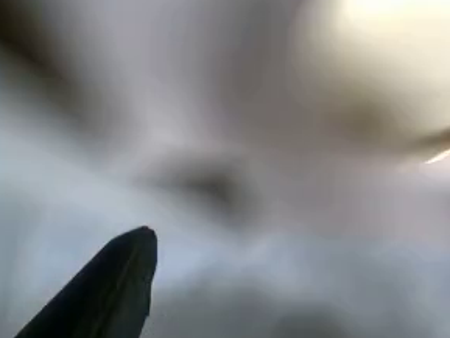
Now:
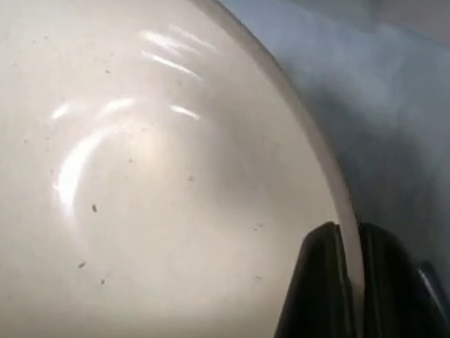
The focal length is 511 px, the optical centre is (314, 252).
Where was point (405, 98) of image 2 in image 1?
[324, 273]
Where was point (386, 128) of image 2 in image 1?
[316, 301]
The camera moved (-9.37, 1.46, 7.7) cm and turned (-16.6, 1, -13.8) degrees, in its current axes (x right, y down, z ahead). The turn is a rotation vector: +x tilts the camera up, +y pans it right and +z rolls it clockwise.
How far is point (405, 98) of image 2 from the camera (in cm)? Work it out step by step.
Match in image 1: (324, 273)
Lens distortion: small
Corrected for the turn = (324, 273) rotated by (16.6, -1, 13.8) degrees = (328, 125)
Disparity in x = 328 - 405 = -77 px
Pixels from centre = 328 - 314 = 14 px
Depth = (focal length × move right - pixels from centre × move ahead) / disparity = (511 × (-9.37) - 14 × 7.7) / (-77) = (-4788.07 - 107.8) / (-77) = -4895.87 / (-77) = 63.6 cm
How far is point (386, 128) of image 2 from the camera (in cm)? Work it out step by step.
Match in image 1: (316, 301)
Lens distortion: small
Corrected for the turn = (316, 301) rotated by (16.6, -1, 13.8) degrees = (313, 151)
Disparity in x = 313 - 386 = -73 px
Pixels from centre = 313 - 314 = -1 px
Depth = (focal length × move right - pixels from centre × move ahead) / disparity = (511 × (-9.37) - (-1) × 7.7) / (-73) = (-4788.07 - (-7.7)) / (-73) = -4780.37 / (-73) = 65.5 cm
